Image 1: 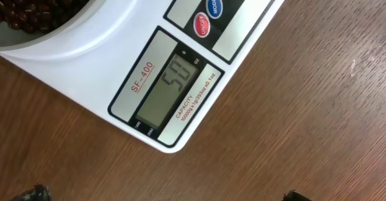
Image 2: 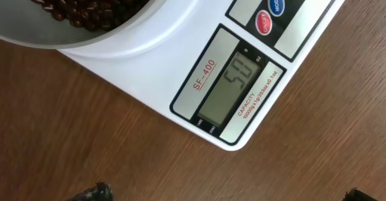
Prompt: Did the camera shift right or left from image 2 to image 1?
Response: Right

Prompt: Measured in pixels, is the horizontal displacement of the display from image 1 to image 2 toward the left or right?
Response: Right

